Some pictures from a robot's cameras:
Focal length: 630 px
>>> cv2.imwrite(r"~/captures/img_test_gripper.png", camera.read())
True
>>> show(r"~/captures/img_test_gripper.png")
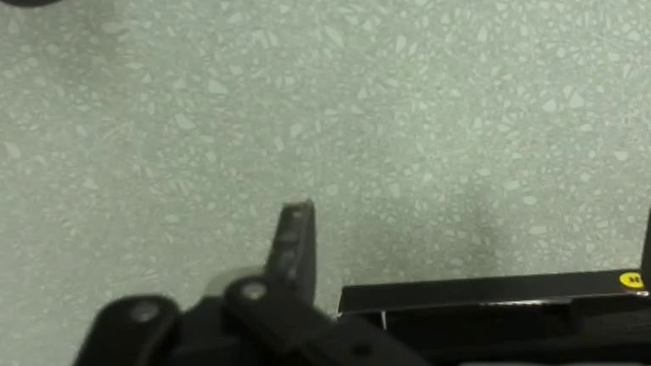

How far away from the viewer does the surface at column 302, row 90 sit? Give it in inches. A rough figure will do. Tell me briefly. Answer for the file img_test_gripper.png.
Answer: Approximately 9 inches.
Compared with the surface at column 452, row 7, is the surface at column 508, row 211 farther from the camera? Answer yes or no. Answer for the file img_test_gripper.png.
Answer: Yes.
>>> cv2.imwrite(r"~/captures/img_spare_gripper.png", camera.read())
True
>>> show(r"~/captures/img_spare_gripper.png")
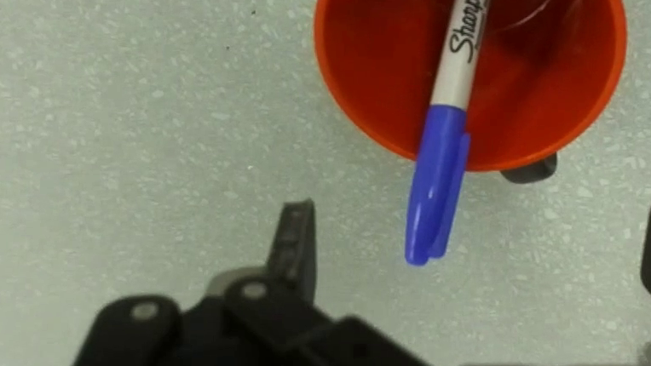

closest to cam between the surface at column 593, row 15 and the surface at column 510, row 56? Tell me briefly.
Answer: the surface at column 593, row 15
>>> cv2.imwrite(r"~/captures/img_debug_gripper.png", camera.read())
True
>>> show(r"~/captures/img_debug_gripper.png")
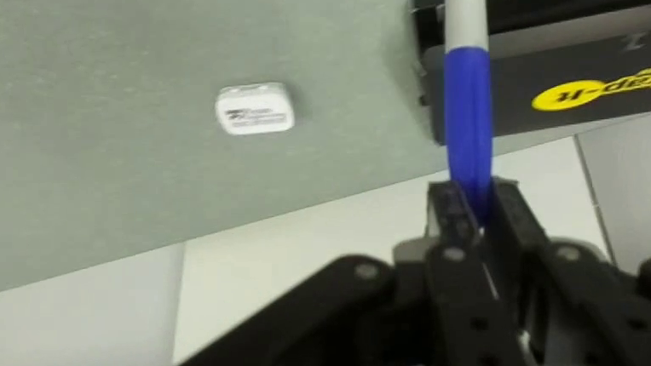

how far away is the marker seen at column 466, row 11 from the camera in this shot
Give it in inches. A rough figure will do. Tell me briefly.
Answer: Roughly 7 inches.
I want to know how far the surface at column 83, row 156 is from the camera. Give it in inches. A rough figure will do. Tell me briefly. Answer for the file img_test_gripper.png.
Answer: The depth is 10 inches.
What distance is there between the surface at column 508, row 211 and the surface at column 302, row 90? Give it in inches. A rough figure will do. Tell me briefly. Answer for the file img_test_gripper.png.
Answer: Close to 4 inches.
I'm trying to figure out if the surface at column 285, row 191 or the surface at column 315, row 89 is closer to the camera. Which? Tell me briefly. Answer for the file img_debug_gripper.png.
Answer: The surface at column 315, row 89 is nearer.
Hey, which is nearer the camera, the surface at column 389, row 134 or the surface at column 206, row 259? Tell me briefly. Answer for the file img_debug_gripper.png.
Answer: The surface at column 389, row 134 is nearer.
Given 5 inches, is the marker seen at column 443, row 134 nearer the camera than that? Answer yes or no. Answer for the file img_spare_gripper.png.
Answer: No.
